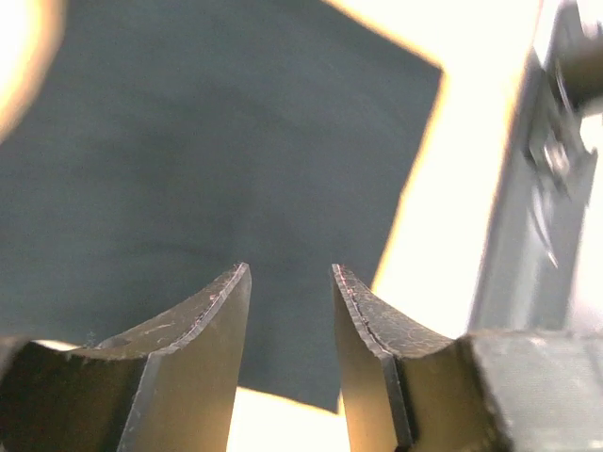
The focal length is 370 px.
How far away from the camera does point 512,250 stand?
357mm

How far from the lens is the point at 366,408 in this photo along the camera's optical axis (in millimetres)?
72

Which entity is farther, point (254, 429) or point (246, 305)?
point (254, 429)

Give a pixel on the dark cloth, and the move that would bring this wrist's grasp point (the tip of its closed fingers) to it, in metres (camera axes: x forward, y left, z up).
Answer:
(207,159), offset (0.087, 0.056, 0.062)

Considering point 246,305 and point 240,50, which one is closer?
point 246,305

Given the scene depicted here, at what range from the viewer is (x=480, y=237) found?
1.121 feet

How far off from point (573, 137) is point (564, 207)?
0.245ft

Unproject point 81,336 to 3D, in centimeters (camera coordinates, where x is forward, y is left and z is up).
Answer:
(20.1, 12.3, -5.8)

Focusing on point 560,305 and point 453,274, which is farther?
point 560,305

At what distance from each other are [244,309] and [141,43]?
0.183 metres

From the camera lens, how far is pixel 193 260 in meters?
0.232

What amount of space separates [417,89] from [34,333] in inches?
12.58

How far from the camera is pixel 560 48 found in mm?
386

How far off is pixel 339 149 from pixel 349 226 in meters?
0.057

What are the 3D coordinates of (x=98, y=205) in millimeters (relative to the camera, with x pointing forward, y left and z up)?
(212, 119, 15)

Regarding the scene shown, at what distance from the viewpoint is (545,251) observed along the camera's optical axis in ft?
1.234

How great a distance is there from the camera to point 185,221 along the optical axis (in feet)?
0.758

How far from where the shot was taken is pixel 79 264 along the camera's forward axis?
0.205 m
